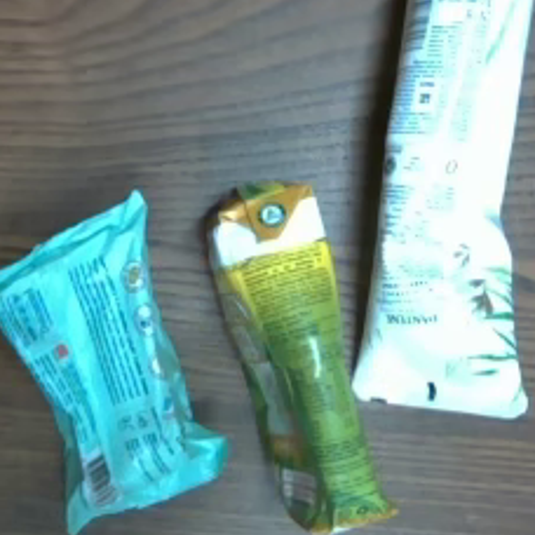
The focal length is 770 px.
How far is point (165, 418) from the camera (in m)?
0.313
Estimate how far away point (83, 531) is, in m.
0.347
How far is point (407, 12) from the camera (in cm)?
31.6
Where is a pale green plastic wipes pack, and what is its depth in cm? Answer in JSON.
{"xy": [71, 301], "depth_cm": 31.6}
